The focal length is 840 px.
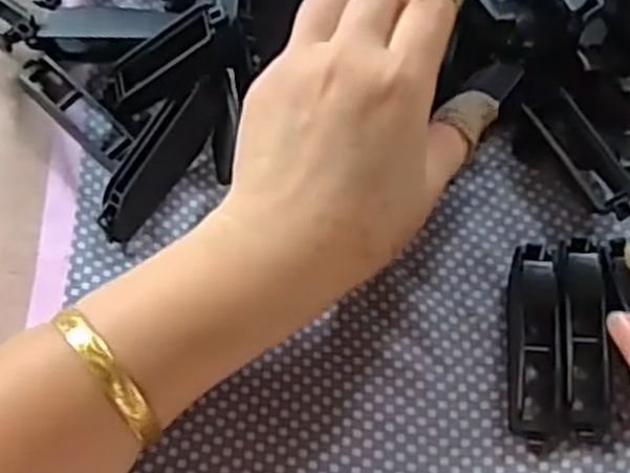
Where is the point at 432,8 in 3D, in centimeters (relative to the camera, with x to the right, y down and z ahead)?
(4.1, -8.0, 29.3)

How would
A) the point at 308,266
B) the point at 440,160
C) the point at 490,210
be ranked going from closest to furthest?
the point at 308,266, the point at 440,160, the point at 490,210

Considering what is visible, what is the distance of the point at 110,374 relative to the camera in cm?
26.5

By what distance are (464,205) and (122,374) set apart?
0.507 feet

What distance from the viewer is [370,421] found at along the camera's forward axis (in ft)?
1.003

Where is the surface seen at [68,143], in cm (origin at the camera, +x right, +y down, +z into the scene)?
(-10.6, -4.0, 36.8)

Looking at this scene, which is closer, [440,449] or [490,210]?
[440,449]

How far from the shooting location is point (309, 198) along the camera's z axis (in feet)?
0.900

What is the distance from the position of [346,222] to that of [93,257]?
0.122 m

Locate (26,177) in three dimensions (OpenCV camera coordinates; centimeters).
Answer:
(-12.1, -2.5, 35.9)

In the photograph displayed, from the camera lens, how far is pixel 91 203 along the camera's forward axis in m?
0.356

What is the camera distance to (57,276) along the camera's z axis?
1.111 ft

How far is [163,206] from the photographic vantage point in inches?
13.84

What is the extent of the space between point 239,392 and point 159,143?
103mm

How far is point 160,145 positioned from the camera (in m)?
0.335

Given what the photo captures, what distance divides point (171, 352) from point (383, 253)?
7.6 cm

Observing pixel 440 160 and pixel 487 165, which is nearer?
pixel 440 160

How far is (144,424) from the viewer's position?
0.899 feet

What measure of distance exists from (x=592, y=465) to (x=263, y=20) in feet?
0.699

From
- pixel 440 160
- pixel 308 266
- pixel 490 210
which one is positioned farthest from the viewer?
pixel 490 210

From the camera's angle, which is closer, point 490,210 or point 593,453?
point 593,453

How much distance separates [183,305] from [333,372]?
7.1 cm

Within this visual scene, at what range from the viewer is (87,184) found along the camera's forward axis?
360 millimetres
